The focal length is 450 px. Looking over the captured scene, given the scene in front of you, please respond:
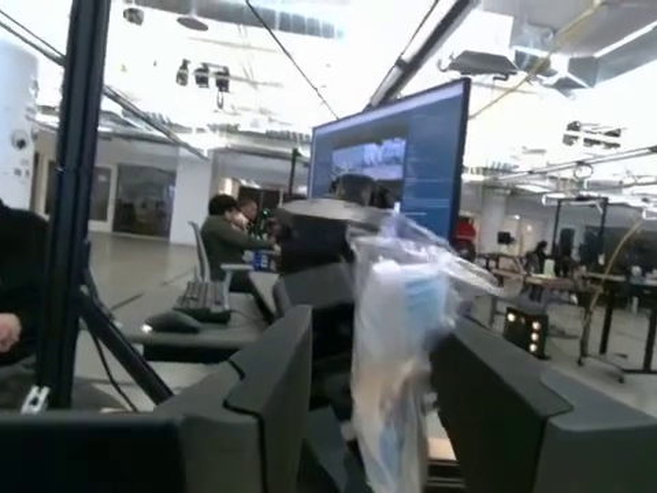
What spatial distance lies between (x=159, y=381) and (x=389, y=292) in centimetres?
55.9

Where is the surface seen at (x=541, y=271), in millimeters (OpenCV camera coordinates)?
(2515, 300, 5240)

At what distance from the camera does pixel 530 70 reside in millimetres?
3706

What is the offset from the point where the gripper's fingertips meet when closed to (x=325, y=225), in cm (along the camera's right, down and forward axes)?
(-1.3, -3.3, 18.2)

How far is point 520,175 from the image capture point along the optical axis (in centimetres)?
519.3

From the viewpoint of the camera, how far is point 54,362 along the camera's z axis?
555mm

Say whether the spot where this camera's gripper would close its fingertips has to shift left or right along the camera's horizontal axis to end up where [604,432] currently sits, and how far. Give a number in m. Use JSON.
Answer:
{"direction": "right", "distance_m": 0.019}

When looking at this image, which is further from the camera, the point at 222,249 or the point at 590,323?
the point at 590,323

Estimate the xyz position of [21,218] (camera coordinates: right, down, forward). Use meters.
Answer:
(-0.968, -0.088, 1.391)

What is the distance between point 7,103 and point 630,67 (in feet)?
16.19

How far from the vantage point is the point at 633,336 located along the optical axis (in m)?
4.89

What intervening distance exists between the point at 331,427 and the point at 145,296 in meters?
4.10

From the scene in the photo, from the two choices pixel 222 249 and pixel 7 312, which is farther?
pixel 222 249

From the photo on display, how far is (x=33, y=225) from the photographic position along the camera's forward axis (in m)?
1.41

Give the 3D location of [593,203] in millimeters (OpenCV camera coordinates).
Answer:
(3000, -487, 5011)

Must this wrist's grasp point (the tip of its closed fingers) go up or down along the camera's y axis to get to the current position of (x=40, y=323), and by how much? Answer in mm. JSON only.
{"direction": "down", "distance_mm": 78}

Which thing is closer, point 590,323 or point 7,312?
point 7,312

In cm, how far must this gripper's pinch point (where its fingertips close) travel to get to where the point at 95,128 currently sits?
56.0

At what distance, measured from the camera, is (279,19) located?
11.572ft

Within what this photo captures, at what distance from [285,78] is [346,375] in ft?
16.66

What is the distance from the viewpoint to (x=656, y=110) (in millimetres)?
4490

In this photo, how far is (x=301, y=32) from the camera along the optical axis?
3.55 meters

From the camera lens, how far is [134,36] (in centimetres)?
402.0

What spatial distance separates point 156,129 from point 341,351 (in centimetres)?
533.9

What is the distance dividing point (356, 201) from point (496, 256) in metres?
5.23

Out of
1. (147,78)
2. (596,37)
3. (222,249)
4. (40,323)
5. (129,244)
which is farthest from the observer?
(129,244)

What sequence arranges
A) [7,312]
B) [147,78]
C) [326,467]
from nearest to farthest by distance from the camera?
[326,467]
[7,312]
[147,78]
